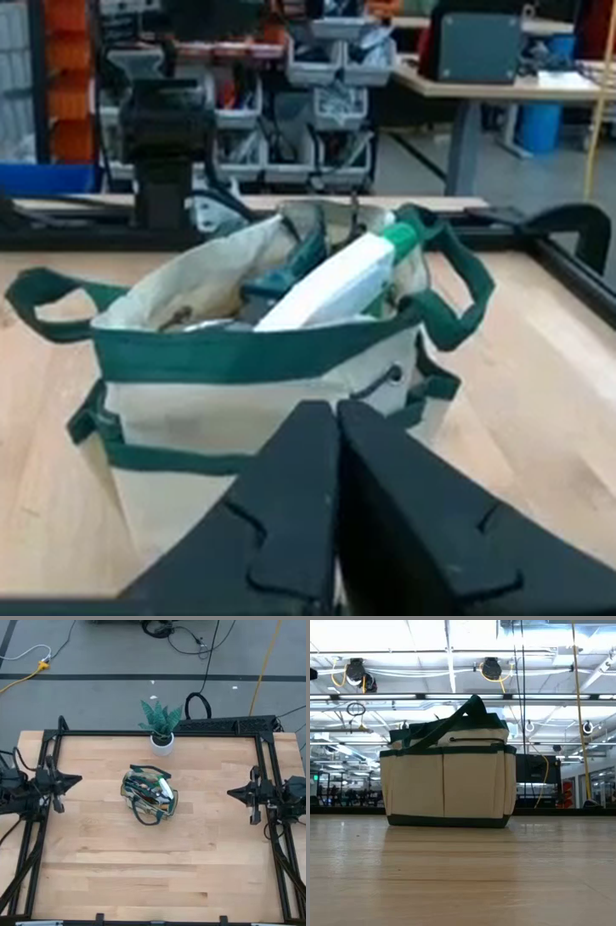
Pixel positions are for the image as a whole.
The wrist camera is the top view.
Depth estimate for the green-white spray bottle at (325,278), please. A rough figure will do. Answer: Roughly 0.3 m from the viewpoint.
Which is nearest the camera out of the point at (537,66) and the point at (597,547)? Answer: The point at (597,547) is the nearer one.
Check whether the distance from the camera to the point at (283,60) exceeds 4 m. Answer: No.
